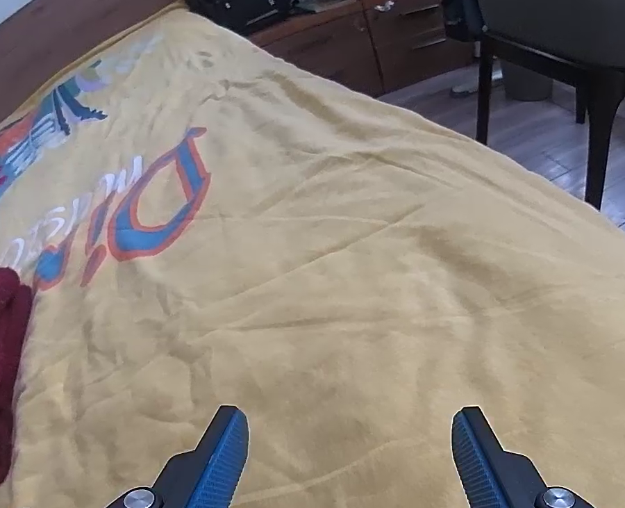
Q1. Tell me how far into the scene the yellow bedspread at pixel (362, 257) sits, measured from the camera. [cm] Number only.
A1. 29.0

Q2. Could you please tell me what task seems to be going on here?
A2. The gripper seems to be positioned over a bed, perhaps to handle or tidy the fabric, though it isn't holding anything yet.

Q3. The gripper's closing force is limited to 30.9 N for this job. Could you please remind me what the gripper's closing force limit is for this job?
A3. The gripper's closing force limit is 30.9 N for this job.

Q4. Camera distance of point (238, 461)? [cm] Number only.
A4. 10.6

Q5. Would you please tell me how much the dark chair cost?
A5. I'm sorry, but the photo can't show what the chair cost, so I can't tell.

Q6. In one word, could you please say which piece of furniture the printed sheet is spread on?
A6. Bed

